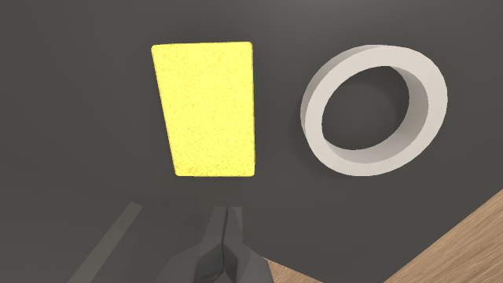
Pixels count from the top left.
Query: Looking at this photo, what's the depth of the sponge?
Result: It's 6.6 in away.
Query: Estimate the sideways and vertical offset of the sponge from the gripper's line of sight.
Result: Just 0.8 in to the left and 1.5 in up.
Query: Can you see if the roll of tape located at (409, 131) is left of the fingertips?
Result: No.
